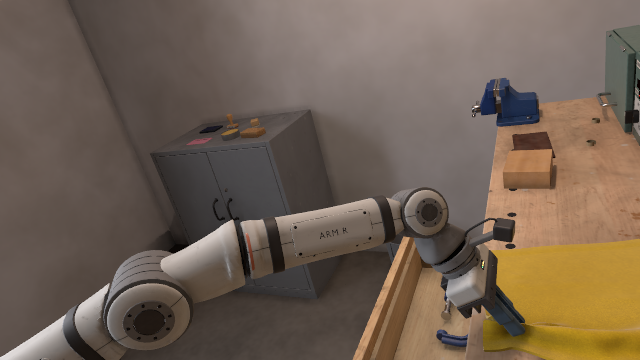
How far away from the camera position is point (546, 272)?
730mm

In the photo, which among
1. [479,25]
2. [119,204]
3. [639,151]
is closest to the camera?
[639,151]

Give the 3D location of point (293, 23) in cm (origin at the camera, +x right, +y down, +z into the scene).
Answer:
(-12.9, -76.0, 203.9)

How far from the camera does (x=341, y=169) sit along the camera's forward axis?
2.31 m

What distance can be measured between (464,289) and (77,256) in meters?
2.58

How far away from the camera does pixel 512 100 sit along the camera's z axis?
4.546 ft

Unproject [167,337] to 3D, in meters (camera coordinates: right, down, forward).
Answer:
(-0.181, 0.187, 0.498)

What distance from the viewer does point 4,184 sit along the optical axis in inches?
86.27

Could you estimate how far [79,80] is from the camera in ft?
8.46

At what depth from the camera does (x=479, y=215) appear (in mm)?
2111

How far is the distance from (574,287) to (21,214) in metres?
2.56

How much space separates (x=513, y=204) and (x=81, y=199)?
2.48 m

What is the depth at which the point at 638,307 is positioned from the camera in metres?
0.62

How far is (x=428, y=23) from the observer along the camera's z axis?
180.0cm

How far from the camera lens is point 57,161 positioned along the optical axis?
2.44 m

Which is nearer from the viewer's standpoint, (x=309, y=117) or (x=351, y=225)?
(x=351, y=225)

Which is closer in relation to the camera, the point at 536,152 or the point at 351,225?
the point at 351,225

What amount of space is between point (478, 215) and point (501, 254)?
138.8 centimetres

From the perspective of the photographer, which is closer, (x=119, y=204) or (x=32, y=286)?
(x=32, y=286)

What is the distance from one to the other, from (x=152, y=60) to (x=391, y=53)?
1.44 m

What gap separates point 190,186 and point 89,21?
1.28m

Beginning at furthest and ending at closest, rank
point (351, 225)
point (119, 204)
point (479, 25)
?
point (119, 204)
point (479, 25)
point (351, 225)

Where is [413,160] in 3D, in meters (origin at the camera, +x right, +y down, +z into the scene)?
(0.471, -0.098, 2.117)
